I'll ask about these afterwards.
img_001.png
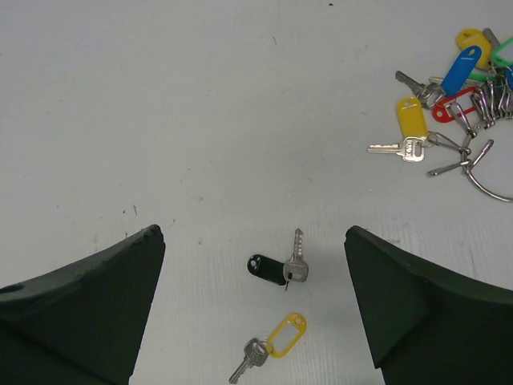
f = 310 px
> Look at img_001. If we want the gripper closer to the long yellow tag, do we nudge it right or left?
Right
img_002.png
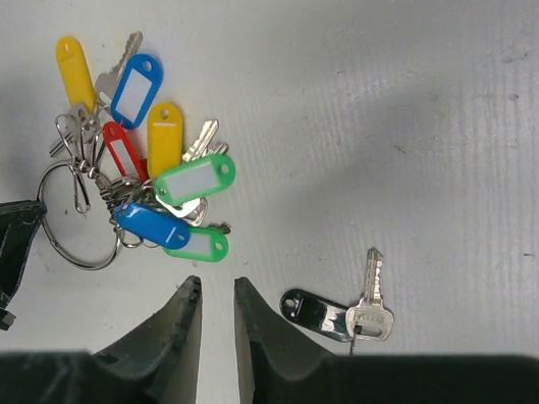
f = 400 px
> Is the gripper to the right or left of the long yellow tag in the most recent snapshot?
Right
